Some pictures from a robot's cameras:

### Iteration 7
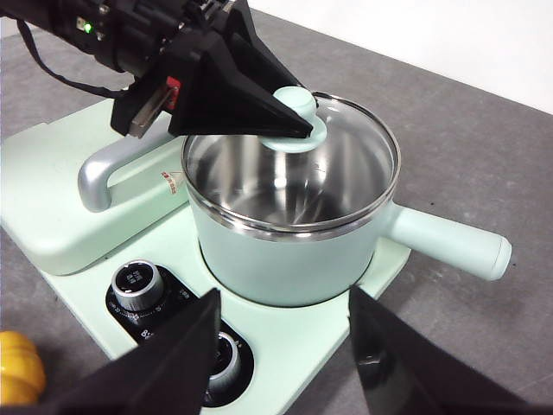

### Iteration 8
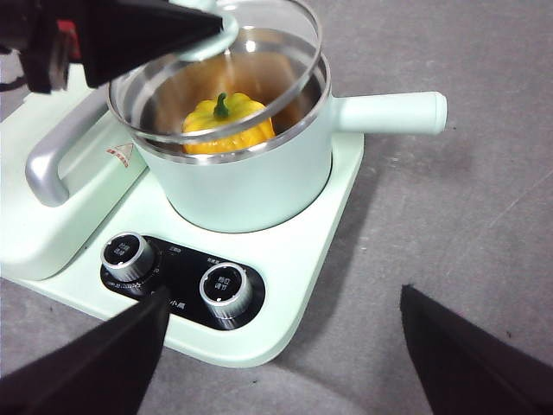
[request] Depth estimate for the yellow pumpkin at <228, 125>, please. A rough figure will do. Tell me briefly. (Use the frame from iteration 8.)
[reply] I'd estimate 235 millimeters.
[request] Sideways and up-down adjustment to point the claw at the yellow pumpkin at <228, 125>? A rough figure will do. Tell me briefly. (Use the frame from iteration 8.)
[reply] Shift it 34 millimeters to the left and 32 millimeters up.
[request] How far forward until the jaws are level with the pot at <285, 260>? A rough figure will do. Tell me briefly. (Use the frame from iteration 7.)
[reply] About 116 millimeters.
